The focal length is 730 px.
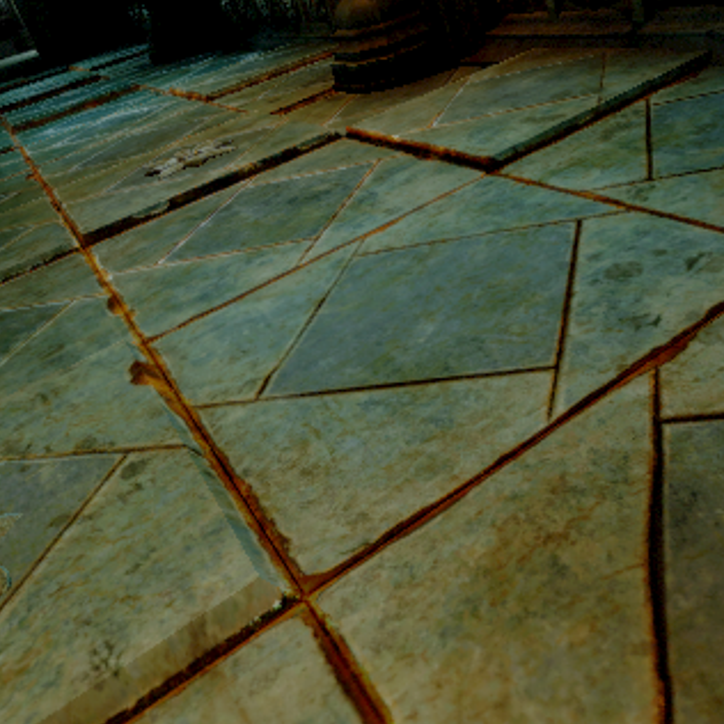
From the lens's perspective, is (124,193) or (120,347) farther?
(124,193)

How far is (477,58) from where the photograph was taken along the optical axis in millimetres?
3183

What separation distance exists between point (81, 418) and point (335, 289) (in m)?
0.57

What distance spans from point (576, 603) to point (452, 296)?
740mm

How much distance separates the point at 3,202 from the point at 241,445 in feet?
8.85

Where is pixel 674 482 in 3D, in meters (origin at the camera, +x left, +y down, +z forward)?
(-0.39, 0.14, 0.90)

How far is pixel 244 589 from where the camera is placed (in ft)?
3.06

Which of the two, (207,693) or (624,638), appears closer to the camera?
(624,638)

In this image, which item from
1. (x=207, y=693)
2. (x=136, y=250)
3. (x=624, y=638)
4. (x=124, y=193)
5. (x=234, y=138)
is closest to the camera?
(x=624, y=638)

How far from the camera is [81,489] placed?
3.97ft

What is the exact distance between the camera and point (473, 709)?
2.51ft

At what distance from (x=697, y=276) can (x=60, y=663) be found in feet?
3.63

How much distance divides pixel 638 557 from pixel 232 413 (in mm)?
744

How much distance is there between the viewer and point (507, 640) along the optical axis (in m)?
0.81

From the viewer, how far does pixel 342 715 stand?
804mm

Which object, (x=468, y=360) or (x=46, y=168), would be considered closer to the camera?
(x=468, y=360)

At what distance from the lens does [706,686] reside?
0.70 m

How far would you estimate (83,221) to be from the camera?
101 inches

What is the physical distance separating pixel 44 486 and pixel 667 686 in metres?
0.96

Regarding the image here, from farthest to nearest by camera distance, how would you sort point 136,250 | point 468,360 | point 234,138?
point 234,138
point 136,250
point 468,360

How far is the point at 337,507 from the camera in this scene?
1056 millimetres

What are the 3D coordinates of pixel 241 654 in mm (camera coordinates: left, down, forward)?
(135, 329, 908)

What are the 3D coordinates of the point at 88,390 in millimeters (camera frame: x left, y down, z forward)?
(527, 45, 1481)
